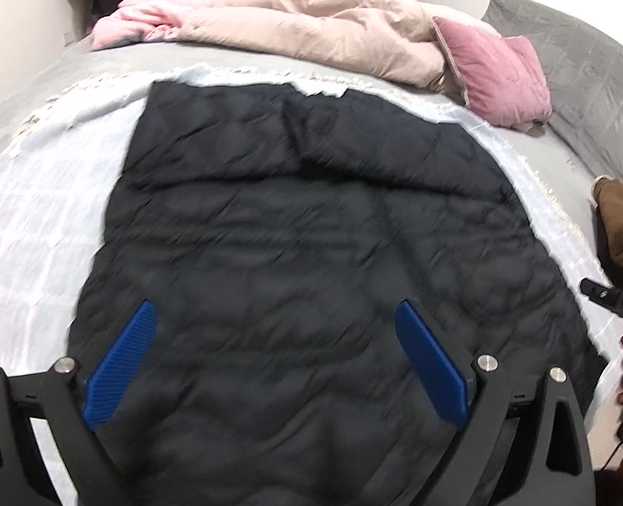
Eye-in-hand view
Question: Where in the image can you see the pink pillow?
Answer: 499,75

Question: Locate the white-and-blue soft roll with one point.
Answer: not visible

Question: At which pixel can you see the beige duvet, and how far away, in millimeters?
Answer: 325,26, 626 mm

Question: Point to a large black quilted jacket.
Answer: 310,225

